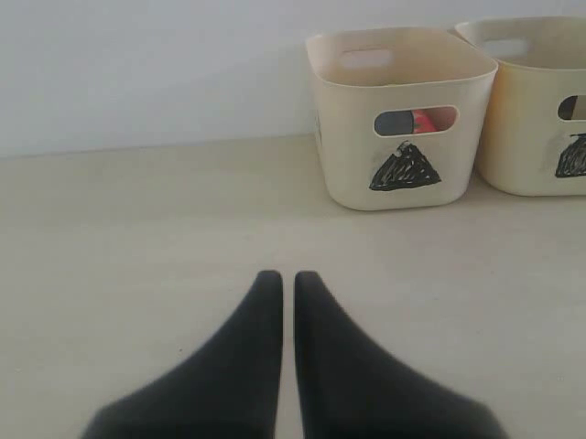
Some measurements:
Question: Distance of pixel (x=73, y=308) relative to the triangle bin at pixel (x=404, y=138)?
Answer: 323 mm

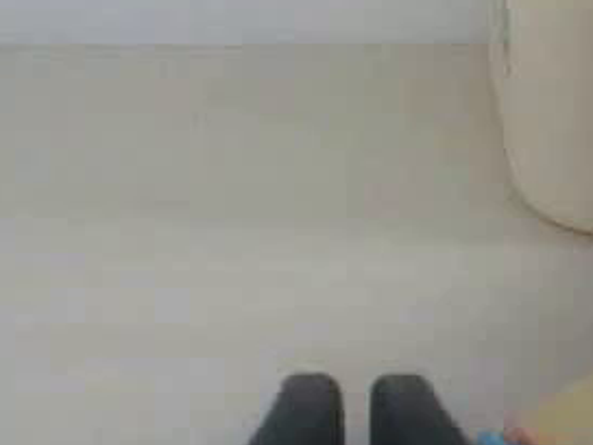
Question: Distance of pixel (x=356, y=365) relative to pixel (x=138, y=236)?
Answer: 130 mm

